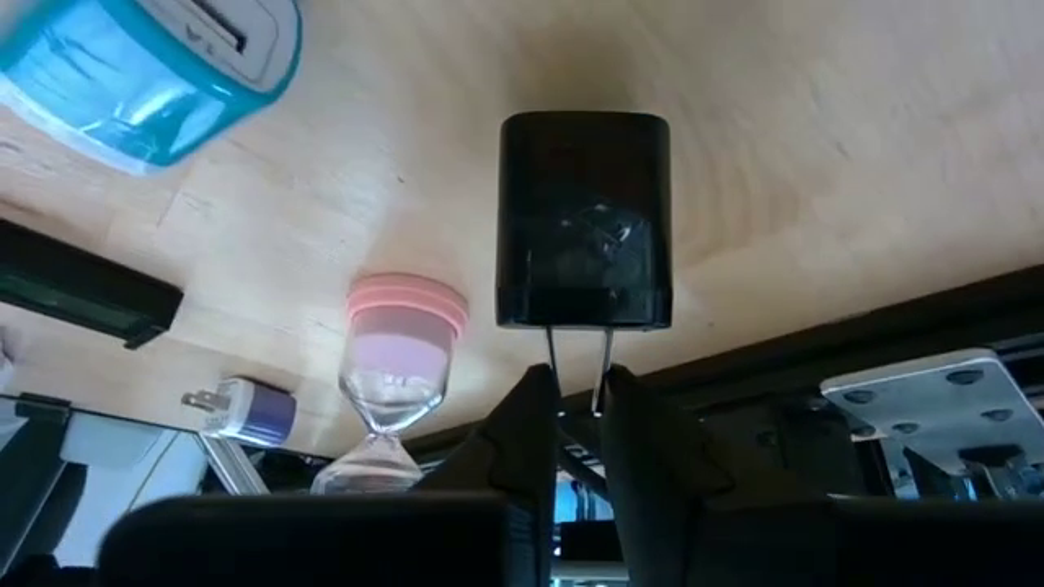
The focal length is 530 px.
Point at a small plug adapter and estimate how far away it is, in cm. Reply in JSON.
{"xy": [583, 220], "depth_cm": 10.0}
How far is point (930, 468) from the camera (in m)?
0.228
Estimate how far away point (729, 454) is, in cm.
6.8
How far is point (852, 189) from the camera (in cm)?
12.6
